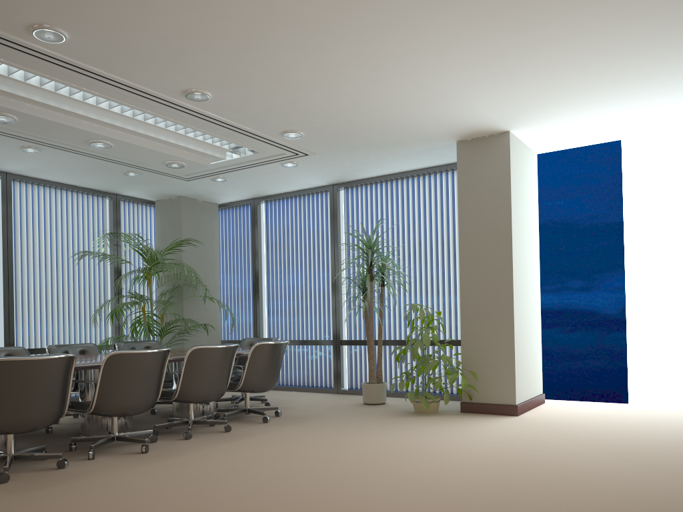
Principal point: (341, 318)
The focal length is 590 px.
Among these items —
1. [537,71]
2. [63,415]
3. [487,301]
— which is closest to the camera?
[63,415]

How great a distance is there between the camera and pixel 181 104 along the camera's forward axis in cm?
528

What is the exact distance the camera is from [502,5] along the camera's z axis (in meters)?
3.76

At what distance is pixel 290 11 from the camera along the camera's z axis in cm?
377

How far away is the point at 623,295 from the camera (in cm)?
3028

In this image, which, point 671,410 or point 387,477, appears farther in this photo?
point 671,410

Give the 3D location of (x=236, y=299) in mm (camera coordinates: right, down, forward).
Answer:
(-1737, -323, 9724)

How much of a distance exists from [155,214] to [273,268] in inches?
81.6

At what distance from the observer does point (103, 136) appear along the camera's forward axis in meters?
5.59

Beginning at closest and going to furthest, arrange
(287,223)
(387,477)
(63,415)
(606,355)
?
(387,477) → (63,415) → (287,223) → (606,355)

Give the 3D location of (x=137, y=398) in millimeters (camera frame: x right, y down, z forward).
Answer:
(-1664, 652, 4803)

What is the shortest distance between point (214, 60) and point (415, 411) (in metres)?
4.14

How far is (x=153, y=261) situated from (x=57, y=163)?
1839mm

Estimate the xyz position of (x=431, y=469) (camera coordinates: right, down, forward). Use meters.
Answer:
(0.63, 1.05, 4.11)

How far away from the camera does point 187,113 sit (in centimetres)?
552

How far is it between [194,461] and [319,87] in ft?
10.6

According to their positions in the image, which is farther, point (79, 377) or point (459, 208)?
point (459, 208)

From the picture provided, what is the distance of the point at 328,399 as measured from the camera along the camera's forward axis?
7.99 meters

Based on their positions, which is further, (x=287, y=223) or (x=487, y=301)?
(x=287, y=223)

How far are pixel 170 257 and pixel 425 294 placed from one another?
4.06 m

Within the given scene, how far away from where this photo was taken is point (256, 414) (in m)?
6.77

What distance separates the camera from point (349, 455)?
4.60 m

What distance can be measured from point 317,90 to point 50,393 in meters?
3.24
